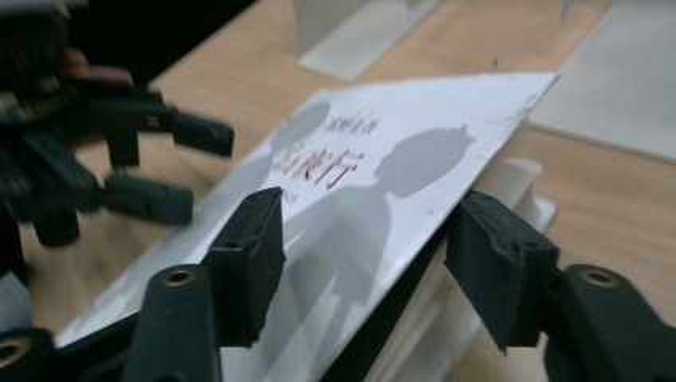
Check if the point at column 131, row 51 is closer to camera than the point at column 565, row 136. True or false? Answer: false
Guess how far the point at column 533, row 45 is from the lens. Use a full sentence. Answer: The distance between the lens and the point at column 533, row 45 is 234 millimetres.
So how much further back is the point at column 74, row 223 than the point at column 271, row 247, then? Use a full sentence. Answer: Along the optical axis, the point at column 74, row 223 is offset behind the point at column 271, row 247 by 149 millimetres.
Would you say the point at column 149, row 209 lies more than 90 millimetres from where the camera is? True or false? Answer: true
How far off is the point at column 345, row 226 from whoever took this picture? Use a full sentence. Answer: Along the camera's viewing axis, the point at column 345, row 226 is 101 millimetres out.
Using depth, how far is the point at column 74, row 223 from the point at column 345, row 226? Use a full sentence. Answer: As the crow flies, the point at column 74, row 223 to the point at column 345, row 226 is 222 millimetres.
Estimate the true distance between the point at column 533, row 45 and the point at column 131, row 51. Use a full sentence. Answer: From the point at column 533, row 45 to the point at column 131, row 51 it is 921 millimetres.
